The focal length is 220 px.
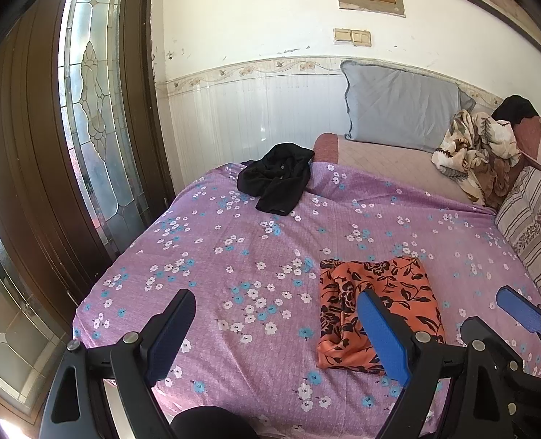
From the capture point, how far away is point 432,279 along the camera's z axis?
0.43 meters

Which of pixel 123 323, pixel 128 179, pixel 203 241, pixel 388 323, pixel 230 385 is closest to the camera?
pixel 388 323

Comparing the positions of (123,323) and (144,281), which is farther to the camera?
(144,281)

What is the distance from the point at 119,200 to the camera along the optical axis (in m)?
0.90

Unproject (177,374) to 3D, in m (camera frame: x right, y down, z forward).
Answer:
(-0.160, 0.260, 0.287)

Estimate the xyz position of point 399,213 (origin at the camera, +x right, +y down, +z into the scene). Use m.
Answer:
(0.457, -0.026, 0.699)

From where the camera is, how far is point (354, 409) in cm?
22.5

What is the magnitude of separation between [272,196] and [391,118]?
0.61 metres

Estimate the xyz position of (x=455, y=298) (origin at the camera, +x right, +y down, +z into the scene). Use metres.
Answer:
(0.438, 0.180, 0.366)

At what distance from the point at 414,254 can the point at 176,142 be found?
1318 millimetres

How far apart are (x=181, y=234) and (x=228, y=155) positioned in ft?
2.20

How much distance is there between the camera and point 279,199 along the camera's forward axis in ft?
2.49

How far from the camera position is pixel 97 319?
1.188ft

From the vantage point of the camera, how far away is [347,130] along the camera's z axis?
3.151ft

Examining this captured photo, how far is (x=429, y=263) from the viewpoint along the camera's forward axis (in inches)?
19.01

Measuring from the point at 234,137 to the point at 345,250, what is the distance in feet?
2.84

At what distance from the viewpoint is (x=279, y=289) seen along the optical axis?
45.8cm

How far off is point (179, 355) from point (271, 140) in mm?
1022

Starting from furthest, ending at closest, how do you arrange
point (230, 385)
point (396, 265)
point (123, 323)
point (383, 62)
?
point (383, 62) > point (396, 265) > point (123, 323) > point (230, 385)

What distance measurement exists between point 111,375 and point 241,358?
31.8 centimetres

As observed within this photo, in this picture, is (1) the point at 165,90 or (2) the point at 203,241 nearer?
(2) the point at 203,241

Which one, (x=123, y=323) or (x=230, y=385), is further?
(x=123, y=323)

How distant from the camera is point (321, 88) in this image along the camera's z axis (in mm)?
892
